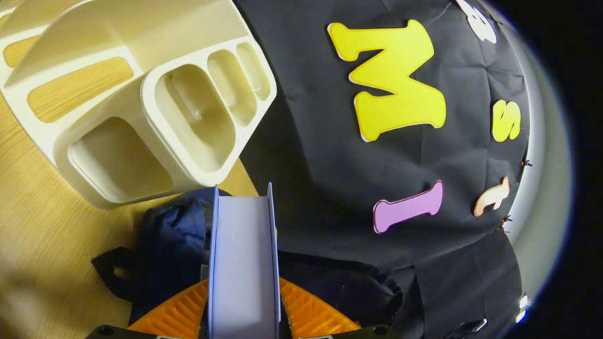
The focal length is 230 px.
1. In terms of depth, which comes first from the camera: pixel column 97, row 220 or pixel column 413, row 163? Answer in a sentence.
Of pixel column 97, row 220 and pixel column 413, row 163, the shallower in depth is pixel column 97, row 220.
2. distance camera pixel column 286, row 37
Answer in a sentence.
In camera coordinates, pixel column 286, row 37 has a depth of 16.4 inches.
3. Along the viewing direction, how far away is pixel column 362, row 132? Answer in a sentence.
Pixel column 362, row 132 has a depth from the camera of 22.7 inches.
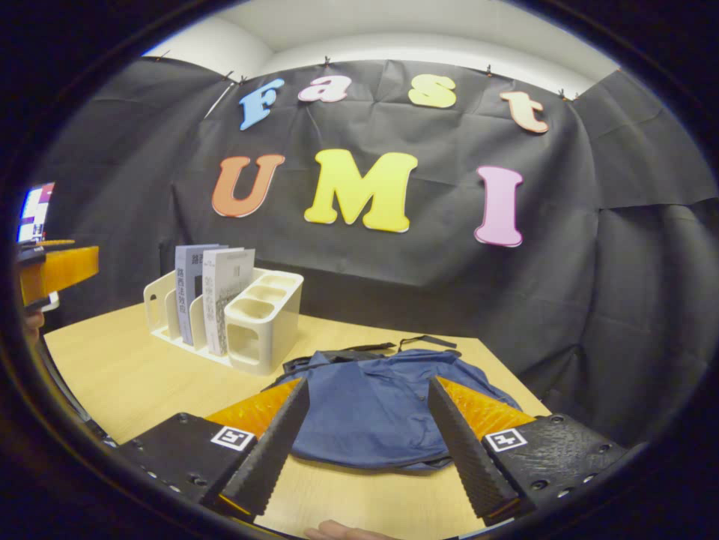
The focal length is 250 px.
4. In terms of depth, which comes first from the camera: pixel column 403, row 456 or pixel column 196, row 307? Answer in a sentence.
Of pixel column 403, row 456 and pixel column 196, row 307, the shallower in depth is pixel column 403, row 456.
5. distance camera pixel column 222, row 217
Answer in a sentence.
In camera coordinates, pixel column 222, row 217 has a depth of 33.5 inches.
6. Along the viewing direction, how far away is pixel column 547, row 335? Answer in a sentence.
Pixel column 547, row 335 has a depth from the camera of 25.3 inches.
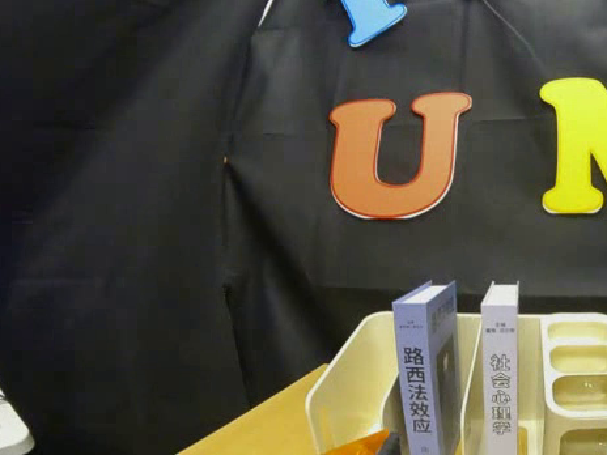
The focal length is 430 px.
7. In terms of depth, which comes first from the camera: pixel column 517, row 135 or pixel column 297, row 144? Answer in a sentence.
Of pixel column 517, row 135 and pixel column 297, row 144, the shallower in depth is pixel column 517, row 135.
8. distance camera pixel column 281, row 436
Answer in a sentence.
In camera coordinates, pixel column 281, row 436 has a depth of 20.0 inches.
9. Along the viewing direction, how far away is pixel column 518, row 30? Answer in a sentence.
Pixel column 518, row 30 has a depth from the camera of 26.7 inches.
